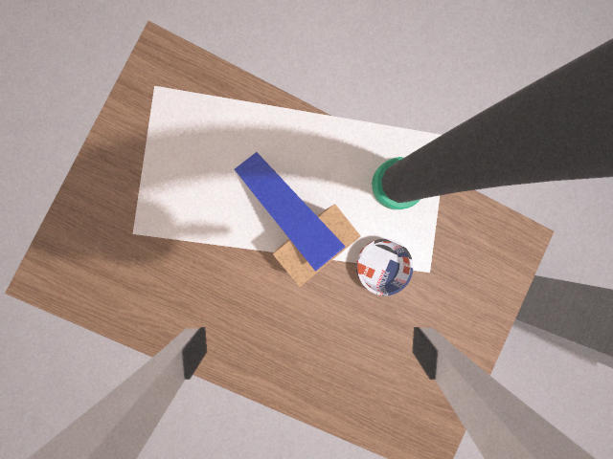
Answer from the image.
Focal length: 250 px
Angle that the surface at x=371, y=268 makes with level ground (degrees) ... 0 degrees
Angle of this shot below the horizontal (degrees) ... 86 degrees
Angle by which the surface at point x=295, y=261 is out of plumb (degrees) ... 90 degrees
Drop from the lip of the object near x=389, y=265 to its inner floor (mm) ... 27 millimetres
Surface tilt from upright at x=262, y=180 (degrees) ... 59 degrees
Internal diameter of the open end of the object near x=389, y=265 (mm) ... 85 millimetres
